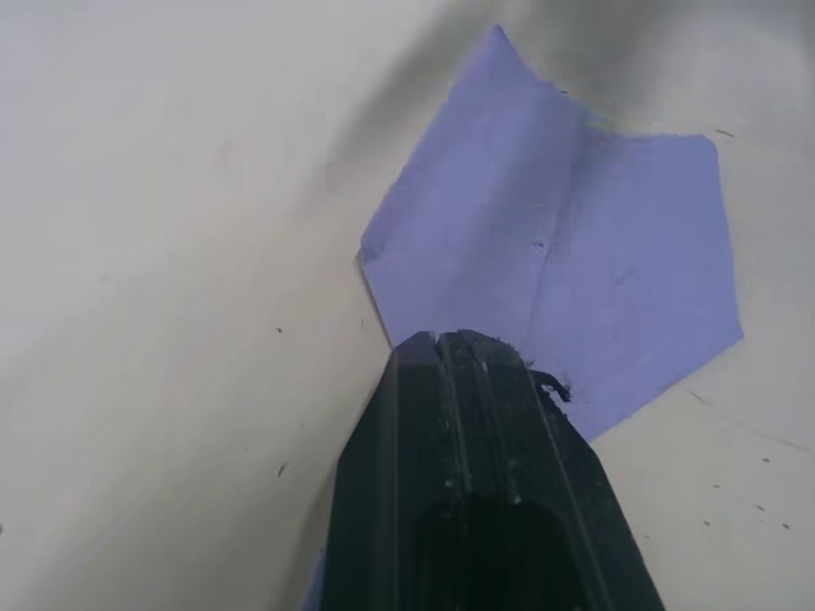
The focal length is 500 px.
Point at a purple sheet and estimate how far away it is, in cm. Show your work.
Position in the image: (544, 232)
Opposite edges: (408, 165), (736, 340)
Apparent span = sqrt((736 - 408)^2 + (340 - 165)^2) = 372 px
True span: about 8.3 cm
Distance from the camera = focal length * true span / apparent span = 500 * 8.3 / 372 = 11.2 cm
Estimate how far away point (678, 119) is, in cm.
15.1
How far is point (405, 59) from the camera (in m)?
0.145
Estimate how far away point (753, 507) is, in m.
0.095
